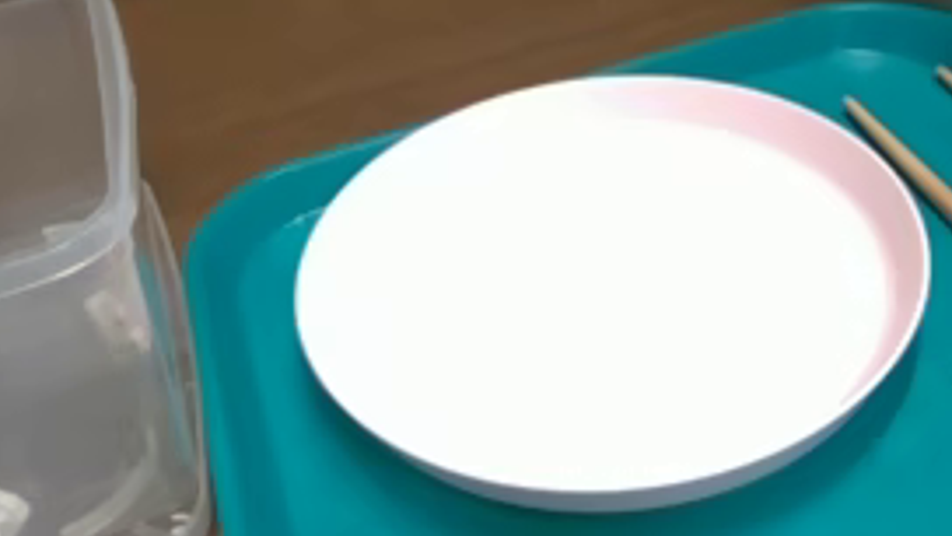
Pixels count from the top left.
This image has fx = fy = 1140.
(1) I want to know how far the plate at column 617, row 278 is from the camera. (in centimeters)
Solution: approx. 34.7 centimeters
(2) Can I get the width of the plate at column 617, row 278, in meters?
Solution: approx. 0.183 meters
